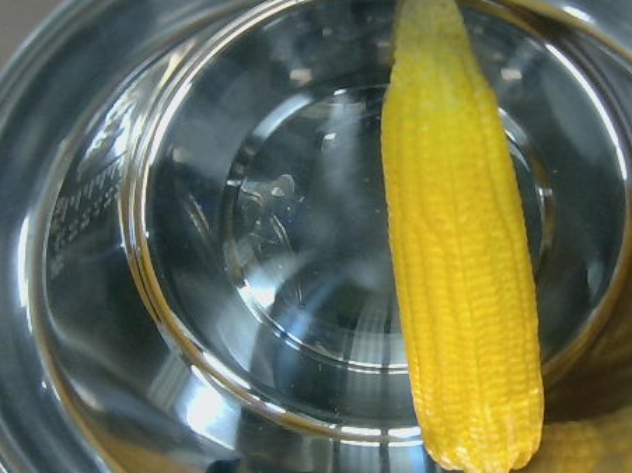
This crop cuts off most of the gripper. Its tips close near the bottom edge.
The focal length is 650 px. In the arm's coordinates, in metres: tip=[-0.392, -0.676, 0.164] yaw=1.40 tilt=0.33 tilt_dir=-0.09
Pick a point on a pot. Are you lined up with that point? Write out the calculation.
Pot: pixel (168, 293)
Going straight down, the gripper lands at: (418, 315)
Gap right in the image ≈ -0.097 m
Gap up in the image ≈ -0.009 m (as if seen from straight overhead; perspective puts the point's pixel above the landing spot)
Image right, in the arm's axes = (cos(yaw), sin(yaw)) = (cos(1.40), sin(1.40)) = (0.170, 0.985)
Image up, in the arm's axes = (-sin(yaw), cos(yaw)) = (-0.985, 0.170)
Move = gap right × image right + gap up × image up = -0.097 × (0.170, 0.985) + (-0.009) × (-0.985, 0.170) = (-0.008, -0.097) m
Goal = tip + move = (-0.392, -0.676) + (-0.008, -0.097) = (-0.400, -0.773) m
Length of the move = √((-0.008)² + (-0.097)²) = 0.097 m
Lined up (within 0.02 m)? 0.097 ≥ 0.02, so no
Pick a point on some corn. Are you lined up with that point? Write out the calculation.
Corn: pixel (464, 281)
Going straight down, the gripper lands at: (418, 315)
Gap right in the image ≈ 0.015 m
Gap up in the image ≈ 0.014 m
Image right, in the arm's axes = (cos(yaw), sin(yaw)) = (cos(1.40), sin(1.40)) = (0.170, 0.985)
Image up, in the arm's axes = (-sin(yaw), cos(yaw)) = (-0.985, 0.170)
Move = gap right × image right + gap up × image up = 0.015 × (0.170, 0.985) + 0.014 × (-0.985, 0.170) = (-0.011, 0.017) m
Goal = tip + move = (-0.392, -0.676) + (-0.011, 0.017) = (-0.403, -0.659) m
Length of the move = √((-0.011)² + 0.017²) = 0.02025 m
Lined up (within 0.02 m)? 0.02025 ≥ 0.02, so no
